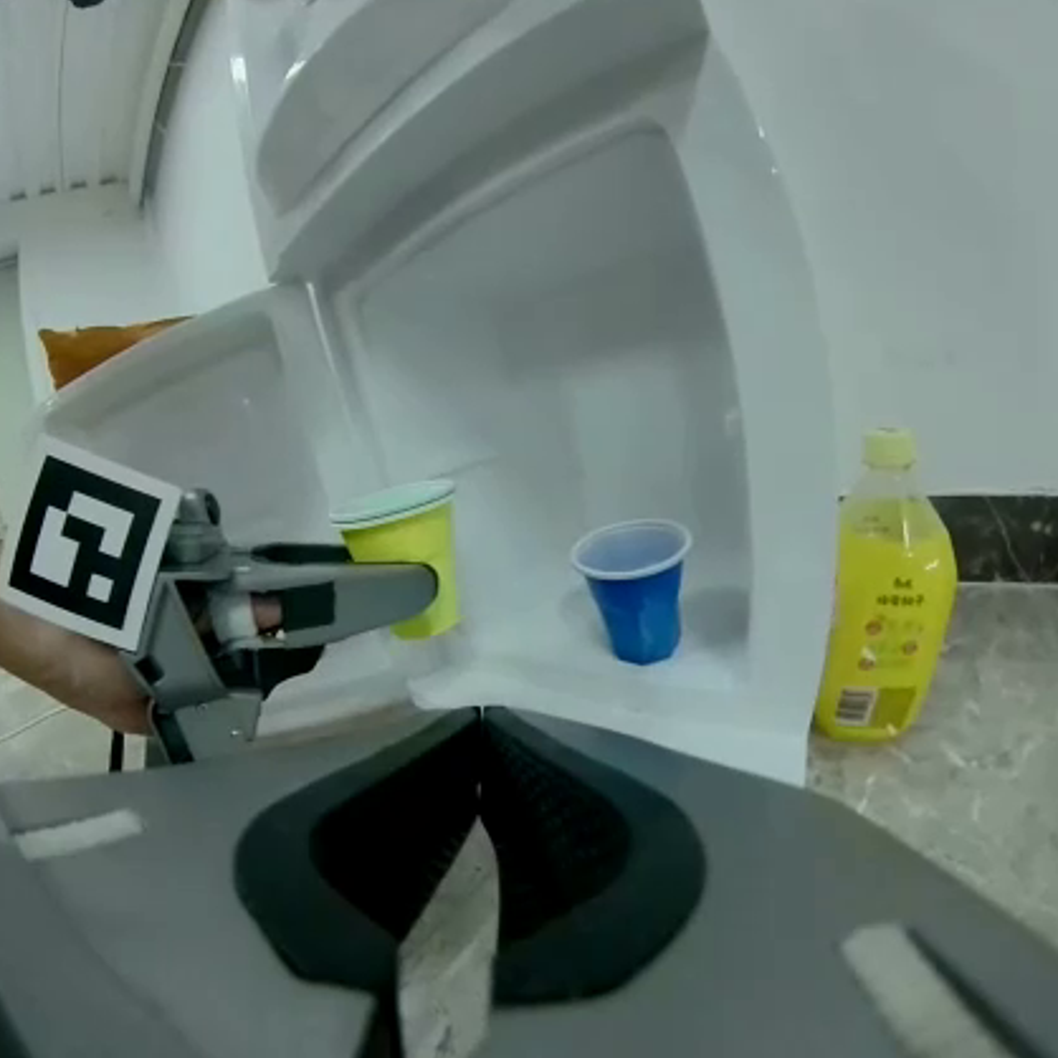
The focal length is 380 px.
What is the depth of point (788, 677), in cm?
16.5
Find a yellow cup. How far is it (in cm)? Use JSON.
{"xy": [403, 522], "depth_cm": 19.2}
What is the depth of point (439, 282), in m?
0.266
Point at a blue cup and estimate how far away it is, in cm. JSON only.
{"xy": [623, 558], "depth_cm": 25.1}
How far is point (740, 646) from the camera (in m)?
0.218
